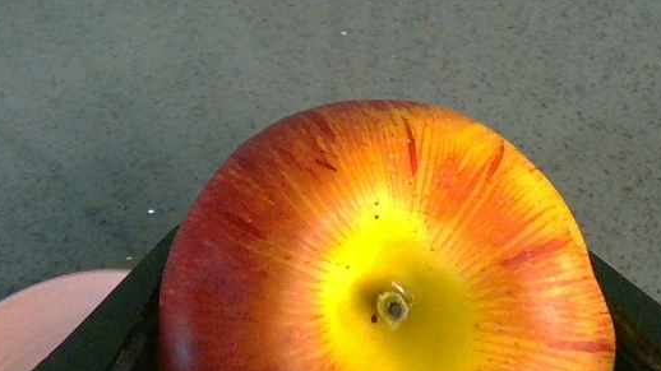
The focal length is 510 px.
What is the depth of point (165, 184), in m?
0.311
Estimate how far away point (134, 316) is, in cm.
7.0
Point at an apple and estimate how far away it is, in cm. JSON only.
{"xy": [388, 272], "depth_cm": 7.0}
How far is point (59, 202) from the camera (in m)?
0.306
